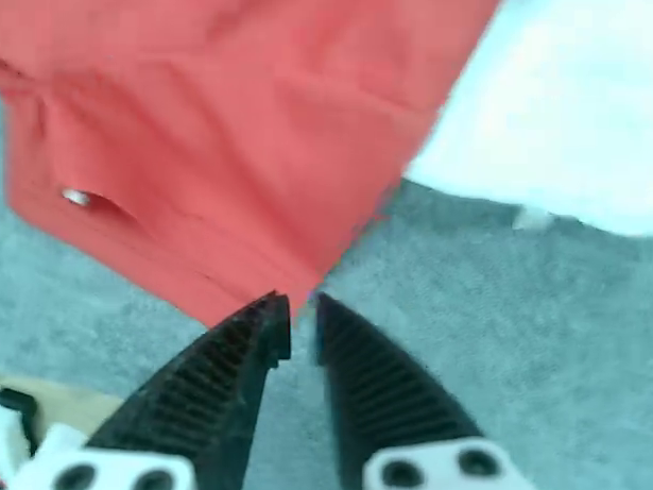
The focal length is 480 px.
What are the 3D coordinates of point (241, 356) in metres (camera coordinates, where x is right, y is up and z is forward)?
(-0.019, -0.025, 0.106)

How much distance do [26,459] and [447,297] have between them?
191mm

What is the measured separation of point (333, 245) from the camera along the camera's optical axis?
20.1 centimetres

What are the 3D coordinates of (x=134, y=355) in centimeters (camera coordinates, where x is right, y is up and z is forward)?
(-8.1, -4.6, 20.2)

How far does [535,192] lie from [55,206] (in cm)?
18.1

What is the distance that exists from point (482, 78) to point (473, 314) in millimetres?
106

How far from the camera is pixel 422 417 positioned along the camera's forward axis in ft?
0.29

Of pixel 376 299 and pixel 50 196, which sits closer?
pixel 50 196

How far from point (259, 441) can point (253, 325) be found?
128 millimetres

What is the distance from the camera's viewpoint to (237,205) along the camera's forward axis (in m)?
0.19

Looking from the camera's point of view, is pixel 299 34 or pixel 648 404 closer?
pixel 299 34

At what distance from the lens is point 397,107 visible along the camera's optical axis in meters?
0.17

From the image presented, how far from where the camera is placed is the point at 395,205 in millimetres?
204

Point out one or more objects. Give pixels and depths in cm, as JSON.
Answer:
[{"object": "white shirt", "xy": [557, 112], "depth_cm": 17.9}, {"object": "red shirt", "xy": [229, 121], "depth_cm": 18.0}]

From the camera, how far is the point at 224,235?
0.20 meters

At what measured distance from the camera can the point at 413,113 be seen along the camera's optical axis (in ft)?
0.57

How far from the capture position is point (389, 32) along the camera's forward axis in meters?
0.17

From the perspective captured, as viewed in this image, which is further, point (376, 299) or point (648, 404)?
point (648, 404)
